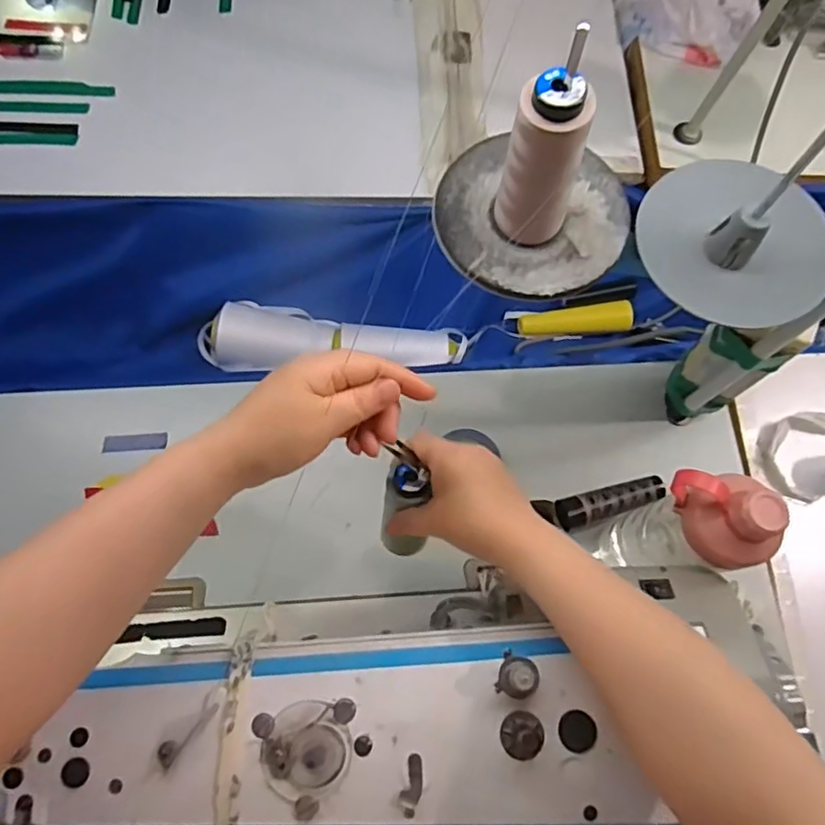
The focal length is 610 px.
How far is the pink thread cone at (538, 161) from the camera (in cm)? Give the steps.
Opposite edges: (537, 77), (500, 232)
Real size ≈ 9.1 cm
Size in the image = sqrt((537 - 500)^2 + (232 - 77)^2) = 159 px
Distance from the camera = focal length * real size / size in the image = 610 * 9.1 / 159 = 34.9 cm
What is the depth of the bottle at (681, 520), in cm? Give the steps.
Opposite edges: (603, 529), (784, 535)
Real size ≈ 15.7 cm
Size in the image = sqrt((784 - 603)^2 + (535 - 529)^2) = 181 px
Distance from the camera = focal length * real size / size in the image = 610 * 15.7 / 181 = 52.9 cm
